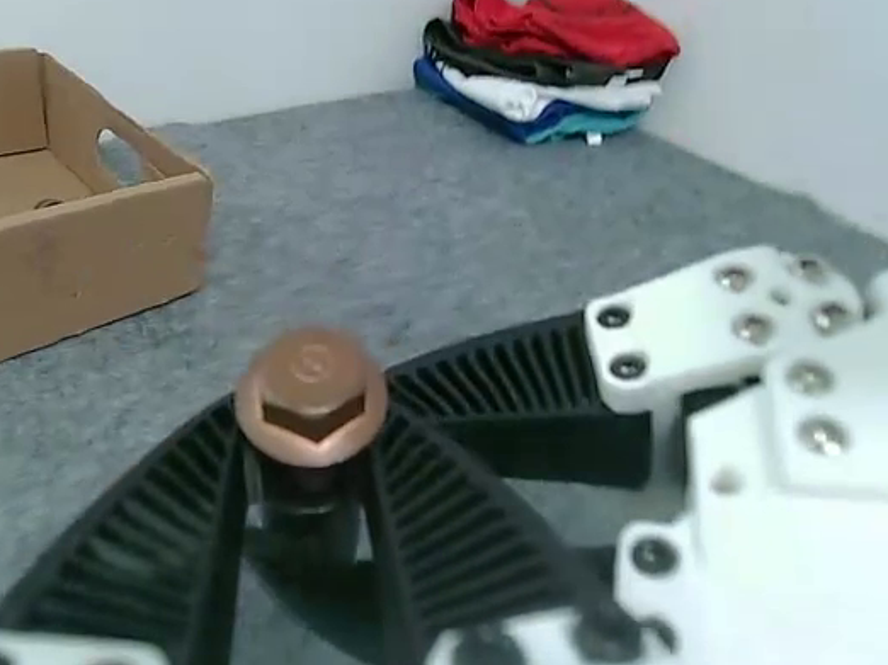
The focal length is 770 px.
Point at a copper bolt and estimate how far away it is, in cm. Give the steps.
Location: (313, 392)
Opposite edges: (254, 444), (369, 356)
Size in pixels = √((369 − 254)² + (444 − 356)²) = 145 px
Real size ≈ 2.0 cm
Distance = focal length × real size ÷ size in pixels = 770 × 2.0 ÷ 145 = 10.6 cm
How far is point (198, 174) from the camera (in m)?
0.36
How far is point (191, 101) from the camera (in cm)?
57.7
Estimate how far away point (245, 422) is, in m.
0.11
